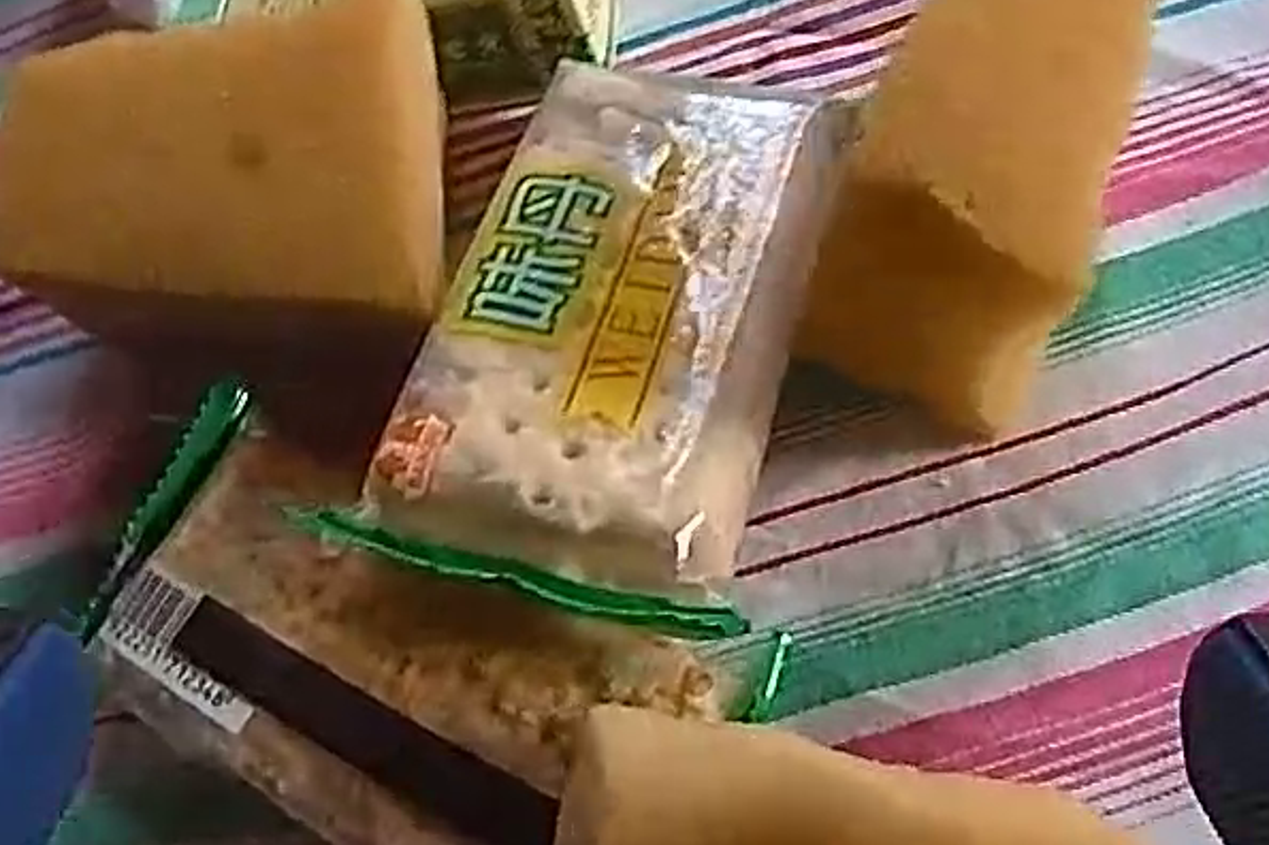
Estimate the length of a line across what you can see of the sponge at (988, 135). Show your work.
Real span ≈ 3.2 cm
Edge pixels: (866, 100), (1110, 171)
Apparent span = sqrt((1110 - 866)^2 + (171 - 100)^2) = 254 px
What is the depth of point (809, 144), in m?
0.212
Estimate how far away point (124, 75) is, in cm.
20.8
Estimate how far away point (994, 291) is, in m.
0.156
